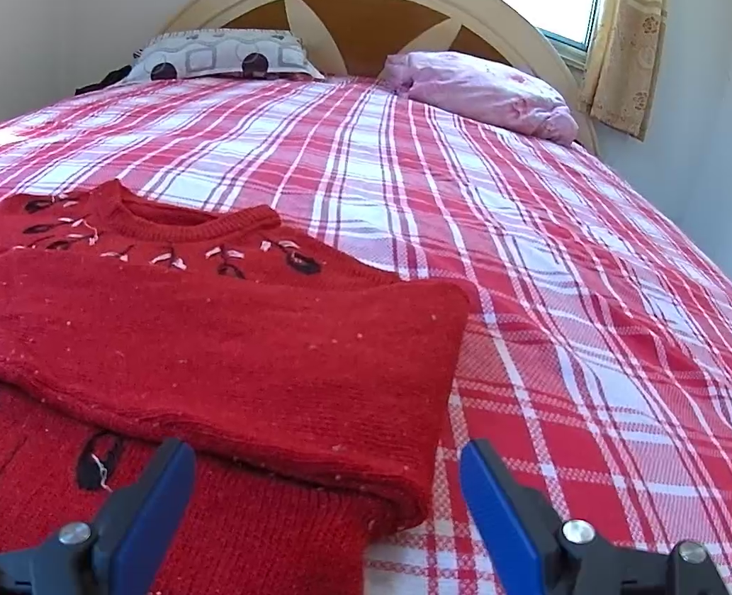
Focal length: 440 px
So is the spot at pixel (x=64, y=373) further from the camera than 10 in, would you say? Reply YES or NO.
NO
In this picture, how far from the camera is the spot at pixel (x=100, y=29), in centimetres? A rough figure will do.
~144 cm
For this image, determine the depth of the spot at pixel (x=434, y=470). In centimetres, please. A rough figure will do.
~15 cm
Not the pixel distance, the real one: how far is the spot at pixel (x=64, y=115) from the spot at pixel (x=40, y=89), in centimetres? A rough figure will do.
~135 cm
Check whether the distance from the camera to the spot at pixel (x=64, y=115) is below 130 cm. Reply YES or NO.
YES
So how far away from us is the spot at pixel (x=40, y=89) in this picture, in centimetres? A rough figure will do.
~144 cm
